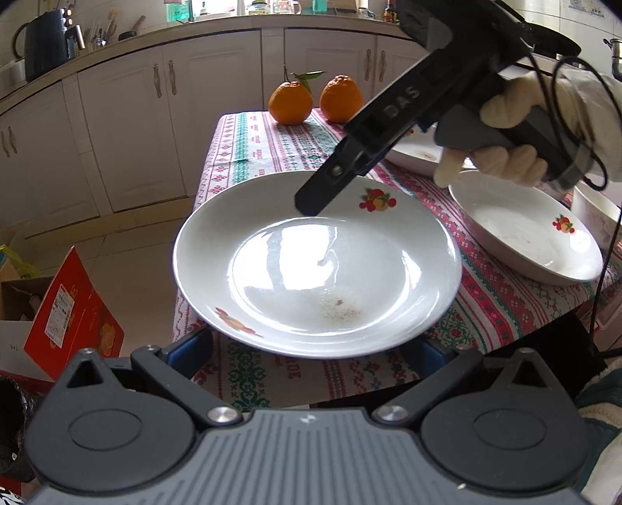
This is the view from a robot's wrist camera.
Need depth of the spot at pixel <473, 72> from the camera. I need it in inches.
4.8

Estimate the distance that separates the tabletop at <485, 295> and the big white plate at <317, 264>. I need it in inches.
4.9

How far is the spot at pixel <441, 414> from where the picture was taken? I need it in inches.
2.1

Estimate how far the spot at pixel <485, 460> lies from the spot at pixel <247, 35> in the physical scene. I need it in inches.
46.4

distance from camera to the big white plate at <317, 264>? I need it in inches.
7.7

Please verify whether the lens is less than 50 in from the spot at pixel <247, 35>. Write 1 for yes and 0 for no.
1

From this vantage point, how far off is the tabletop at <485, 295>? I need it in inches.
7.1

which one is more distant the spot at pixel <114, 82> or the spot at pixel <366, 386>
spot at pixel <114, 82>

